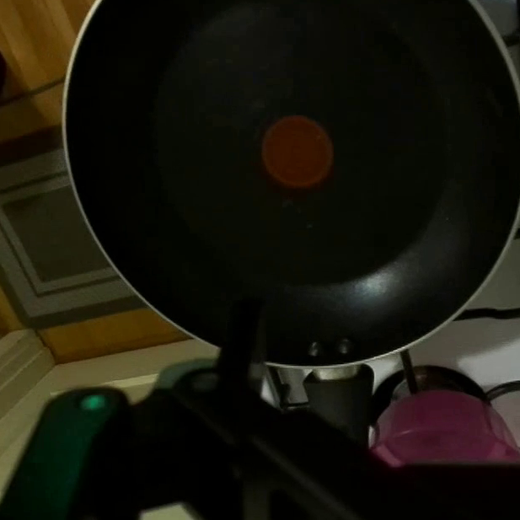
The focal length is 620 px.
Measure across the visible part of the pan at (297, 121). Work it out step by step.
Real size ~ 26.0 cm
Edges: (91, 9), (497, 261)
Size in pixels = sqrt((497 - 91)**2 + (261 - 9)**2) = 478 px
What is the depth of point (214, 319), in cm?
41.2
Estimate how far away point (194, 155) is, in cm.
39.9
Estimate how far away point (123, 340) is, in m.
1.69
